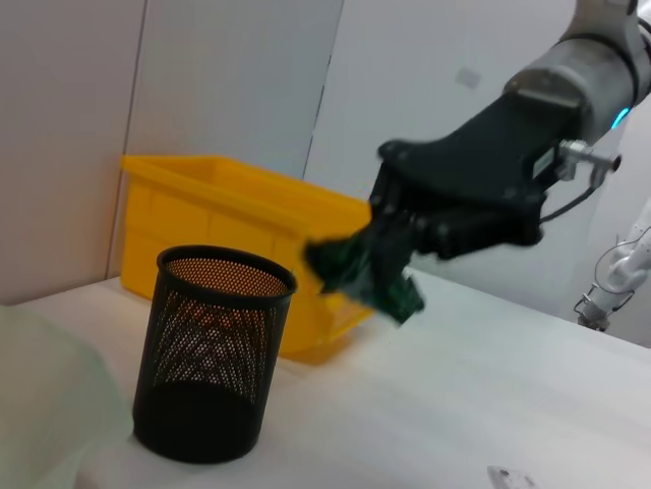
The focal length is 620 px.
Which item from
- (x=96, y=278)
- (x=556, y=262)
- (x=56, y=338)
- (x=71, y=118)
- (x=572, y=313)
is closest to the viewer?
(x=56, y=338)

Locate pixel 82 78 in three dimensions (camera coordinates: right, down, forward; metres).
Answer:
(-0.185, -0.132, 0.491)

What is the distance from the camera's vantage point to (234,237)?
1.638 feet

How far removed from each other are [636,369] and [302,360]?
392 millimetres

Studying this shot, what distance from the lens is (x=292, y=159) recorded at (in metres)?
0.89

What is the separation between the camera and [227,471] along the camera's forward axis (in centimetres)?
35.8

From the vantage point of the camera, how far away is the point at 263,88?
0.75 meters

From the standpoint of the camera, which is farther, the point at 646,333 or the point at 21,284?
the point at 646,333

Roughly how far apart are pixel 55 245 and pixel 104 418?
0.858ft

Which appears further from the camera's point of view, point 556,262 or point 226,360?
point 556,262

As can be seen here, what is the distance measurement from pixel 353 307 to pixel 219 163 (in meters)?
0.23

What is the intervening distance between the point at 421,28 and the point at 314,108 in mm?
182

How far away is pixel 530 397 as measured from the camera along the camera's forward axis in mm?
547

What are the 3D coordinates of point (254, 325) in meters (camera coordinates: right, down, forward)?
(-0.035, 0.043, 0.341)

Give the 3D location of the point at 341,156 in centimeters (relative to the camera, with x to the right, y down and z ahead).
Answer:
(3.4, -13.4, 91.6)

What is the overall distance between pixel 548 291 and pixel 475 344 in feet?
0.81

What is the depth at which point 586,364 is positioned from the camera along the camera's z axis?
656 mm

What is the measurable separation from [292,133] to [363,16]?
19.1 cm

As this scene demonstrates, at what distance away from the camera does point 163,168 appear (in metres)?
0.57

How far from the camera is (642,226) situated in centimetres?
193.5

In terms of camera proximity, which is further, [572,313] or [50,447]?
[572,313]

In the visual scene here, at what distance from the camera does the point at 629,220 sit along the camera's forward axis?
2.33 m

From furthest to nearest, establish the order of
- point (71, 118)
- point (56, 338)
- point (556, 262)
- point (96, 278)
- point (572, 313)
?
1. point (572, 313)
2. point (556, 262)
3. point (96, 278)
4. point (71, 118)
5. point (56, 338)
